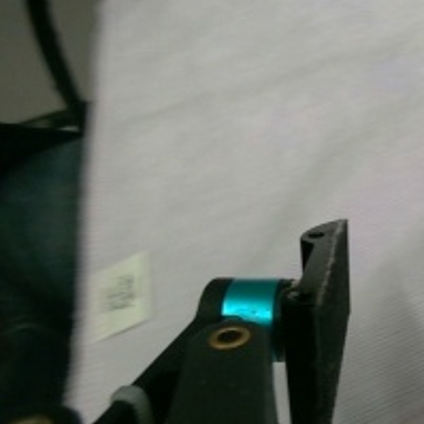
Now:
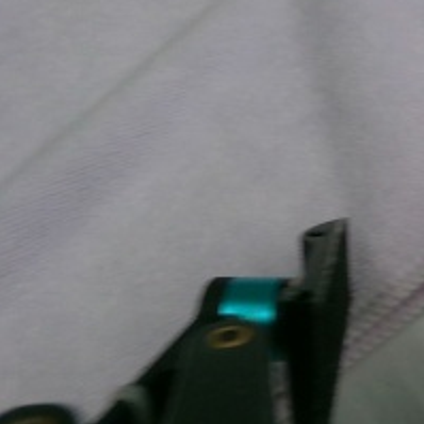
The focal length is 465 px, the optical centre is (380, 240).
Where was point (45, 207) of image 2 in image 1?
out of view
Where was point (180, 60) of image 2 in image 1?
out of view
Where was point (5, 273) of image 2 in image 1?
out of view
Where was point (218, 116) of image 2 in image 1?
out of view
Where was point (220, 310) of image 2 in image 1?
on the gripper
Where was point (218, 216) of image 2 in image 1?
out of view
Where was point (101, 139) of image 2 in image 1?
out of view
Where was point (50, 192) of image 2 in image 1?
out of view
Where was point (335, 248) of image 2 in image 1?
on the gripper
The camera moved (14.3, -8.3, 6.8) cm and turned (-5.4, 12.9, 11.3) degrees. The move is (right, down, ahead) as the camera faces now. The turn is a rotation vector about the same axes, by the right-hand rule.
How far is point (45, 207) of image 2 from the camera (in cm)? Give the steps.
Same point in image 1: out of view, so can't triangulate
Estimated depth ≈ 12.7 cm
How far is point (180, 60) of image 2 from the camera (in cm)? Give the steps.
Same point in image 1: out of view, so can't triangulate
Estimated depth ≈ 15.1 cm
